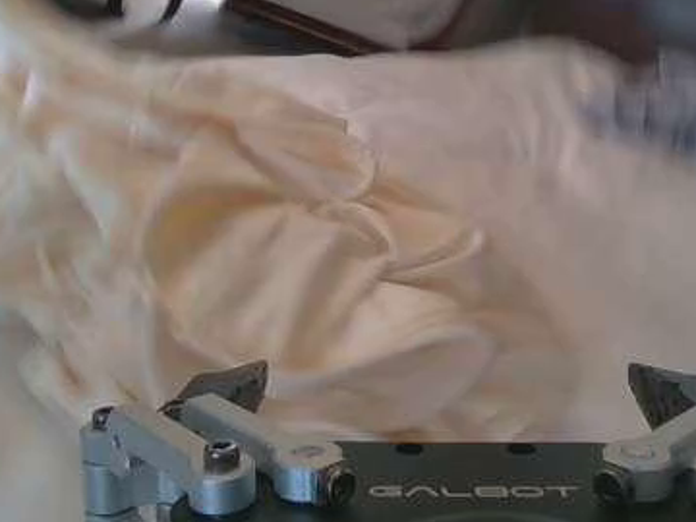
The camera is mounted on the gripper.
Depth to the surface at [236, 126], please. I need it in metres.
about 0.421 metres
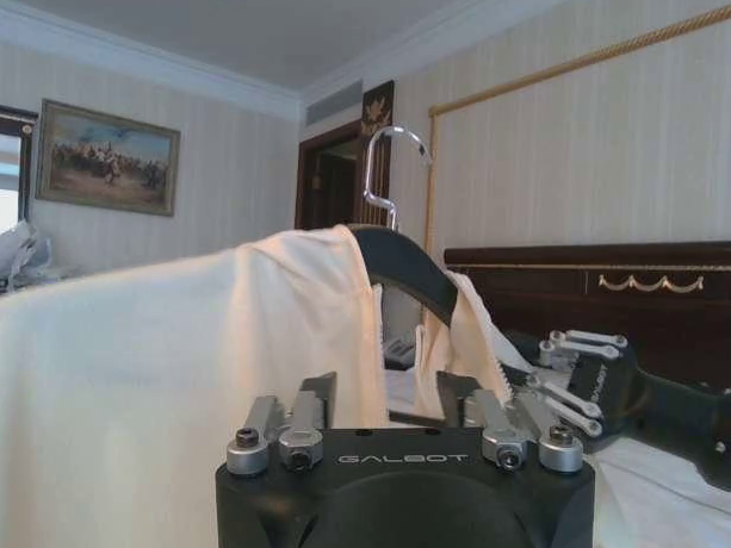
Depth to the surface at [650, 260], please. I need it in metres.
about 1.685 metres
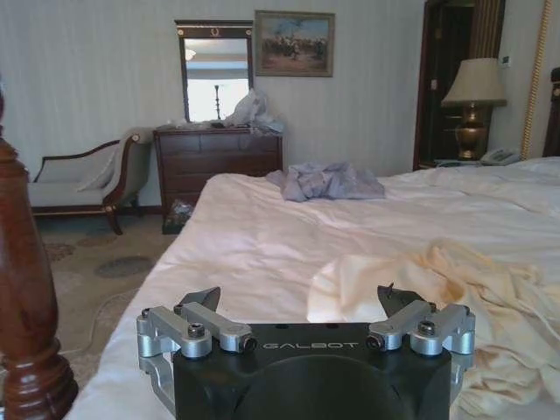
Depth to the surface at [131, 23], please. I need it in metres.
about 3.262 metres
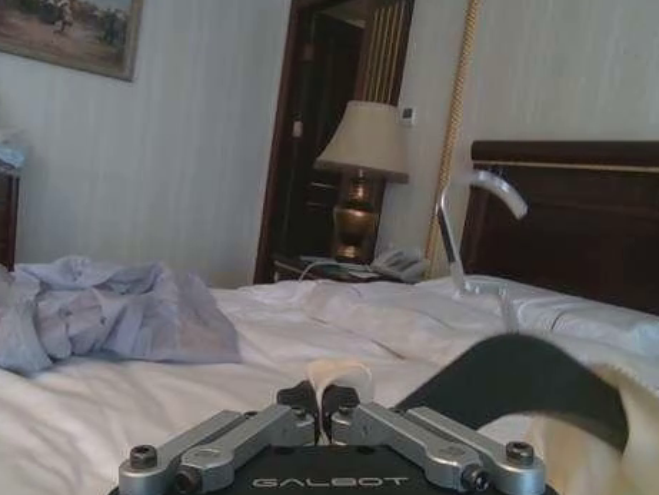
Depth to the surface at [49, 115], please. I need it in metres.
about 2.958 metres
